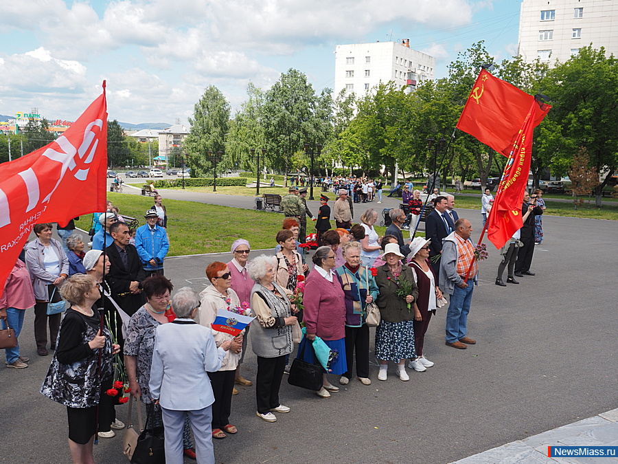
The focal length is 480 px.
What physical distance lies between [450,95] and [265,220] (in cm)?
2872

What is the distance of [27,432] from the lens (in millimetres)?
5012

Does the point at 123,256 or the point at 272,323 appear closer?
the point at 272,323

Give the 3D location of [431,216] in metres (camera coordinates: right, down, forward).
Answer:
(2.45, -0.30, 9.68)

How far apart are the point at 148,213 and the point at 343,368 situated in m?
4.43

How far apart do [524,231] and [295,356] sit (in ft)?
27.7

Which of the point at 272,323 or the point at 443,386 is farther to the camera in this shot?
the point at 443,386

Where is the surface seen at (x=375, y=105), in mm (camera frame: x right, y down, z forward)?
(7822, -14915, 57094)

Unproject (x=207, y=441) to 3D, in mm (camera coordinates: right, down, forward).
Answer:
(-859, 1776, 4102)

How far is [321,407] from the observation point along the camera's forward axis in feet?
18.8

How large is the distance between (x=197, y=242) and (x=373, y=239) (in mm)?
9543

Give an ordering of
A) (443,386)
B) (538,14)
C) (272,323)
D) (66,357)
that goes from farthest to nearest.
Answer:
(538,14)
(443,386)
(272,323)
(66,357)

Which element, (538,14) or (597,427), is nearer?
(597,427)

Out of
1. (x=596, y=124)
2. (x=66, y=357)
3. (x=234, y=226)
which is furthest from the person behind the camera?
(x=596, y=124)

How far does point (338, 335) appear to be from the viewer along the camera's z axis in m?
5.92

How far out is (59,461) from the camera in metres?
4.52

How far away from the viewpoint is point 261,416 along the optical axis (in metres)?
5.43

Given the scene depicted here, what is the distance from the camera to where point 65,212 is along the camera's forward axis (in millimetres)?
4527

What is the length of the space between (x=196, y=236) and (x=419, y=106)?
36345mm

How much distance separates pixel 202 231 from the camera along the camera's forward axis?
20.1 metres

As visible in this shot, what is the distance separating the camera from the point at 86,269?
5.57m

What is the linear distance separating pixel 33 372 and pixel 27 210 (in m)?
3.22

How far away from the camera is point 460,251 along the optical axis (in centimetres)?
768
